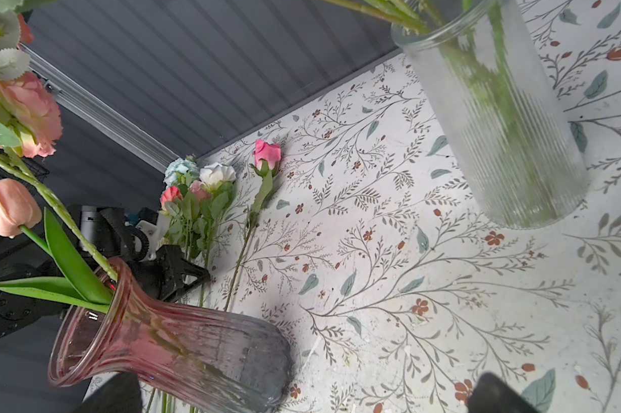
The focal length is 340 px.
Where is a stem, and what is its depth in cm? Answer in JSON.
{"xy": [432, 11], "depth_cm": 21.7}
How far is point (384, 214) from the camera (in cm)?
40.8
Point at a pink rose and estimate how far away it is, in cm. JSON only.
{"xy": [15, 211], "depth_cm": 27.9}
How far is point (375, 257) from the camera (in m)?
0.387
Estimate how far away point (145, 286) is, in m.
0.456
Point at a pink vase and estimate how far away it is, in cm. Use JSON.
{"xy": [210, 355], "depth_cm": 31.9}
